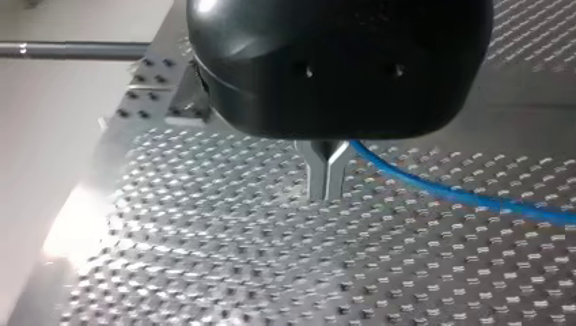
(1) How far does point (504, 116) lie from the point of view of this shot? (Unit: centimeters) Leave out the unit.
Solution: 42.6
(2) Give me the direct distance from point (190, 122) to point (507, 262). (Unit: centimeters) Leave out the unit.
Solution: 36.0
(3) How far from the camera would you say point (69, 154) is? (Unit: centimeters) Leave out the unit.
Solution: 51.9
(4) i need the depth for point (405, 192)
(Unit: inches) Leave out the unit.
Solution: 15.6
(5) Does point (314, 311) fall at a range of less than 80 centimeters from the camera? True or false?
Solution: True
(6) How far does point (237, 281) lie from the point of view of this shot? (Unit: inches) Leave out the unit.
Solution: 14.8
